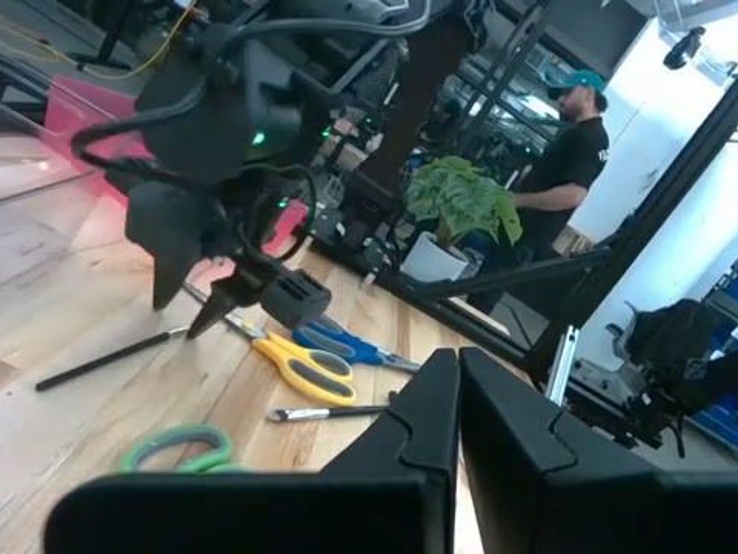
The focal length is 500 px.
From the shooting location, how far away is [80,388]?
1.039ft

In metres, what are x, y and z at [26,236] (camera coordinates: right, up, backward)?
(-0.268, 0.032, -0.419)

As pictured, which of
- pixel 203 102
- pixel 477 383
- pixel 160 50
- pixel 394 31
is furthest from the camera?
pixel 160 50

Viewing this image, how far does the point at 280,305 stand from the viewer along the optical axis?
35.1cm

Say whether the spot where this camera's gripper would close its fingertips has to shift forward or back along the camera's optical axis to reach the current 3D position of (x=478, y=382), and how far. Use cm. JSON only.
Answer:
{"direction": "back", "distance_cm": 2.3}

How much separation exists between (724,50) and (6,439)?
446.4 cm

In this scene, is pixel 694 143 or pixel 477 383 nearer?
pixel 477 383

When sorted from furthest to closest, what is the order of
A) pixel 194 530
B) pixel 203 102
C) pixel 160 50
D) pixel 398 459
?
pixel 160 50, pixel 203 102, pixel 398 459, pixel 194 530

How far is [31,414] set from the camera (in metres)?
0.28

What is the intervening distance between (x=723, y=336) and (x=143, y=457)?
4.18 metres

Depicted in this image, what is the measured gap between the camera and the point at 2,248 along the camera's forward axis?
0.39 meters

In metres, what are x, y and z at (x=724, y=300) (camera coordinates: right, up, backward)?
(2.632, -0.176, -3.414)

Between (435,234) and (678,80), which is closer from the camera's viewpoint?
(435,234)

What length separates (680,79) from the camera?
3426 mm

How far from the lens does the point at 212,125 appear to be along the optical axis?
26.1 cm

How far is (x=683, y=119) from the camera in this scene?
343.5 cm

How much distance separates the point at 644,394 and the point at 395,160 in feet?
2.00

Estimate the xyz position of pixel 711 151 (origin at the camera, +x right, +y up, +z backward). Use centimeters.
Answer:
(49.5, 18.2, -67.1)

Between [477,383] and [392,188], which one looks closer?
[477,383]

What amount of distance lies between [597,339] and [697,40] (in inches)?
90.38

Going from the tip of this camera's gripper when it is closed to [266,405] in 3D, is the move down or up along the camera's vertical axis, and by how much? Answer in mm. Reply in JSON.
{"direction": "down", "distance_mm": 79}

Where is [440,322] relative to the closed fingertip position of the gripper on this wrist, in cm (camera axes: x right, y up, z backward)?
(9.2, -5.1, -66.8)

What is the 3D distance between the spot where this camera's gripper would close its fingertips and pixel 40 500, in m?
0.24

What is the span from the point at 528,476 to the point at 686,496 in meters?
0.03

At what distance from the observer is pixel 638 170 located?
356.6 cm

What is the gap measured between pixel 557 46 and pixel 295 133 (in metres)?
4.48

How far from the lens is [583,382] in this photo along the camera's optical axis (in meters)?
0.86
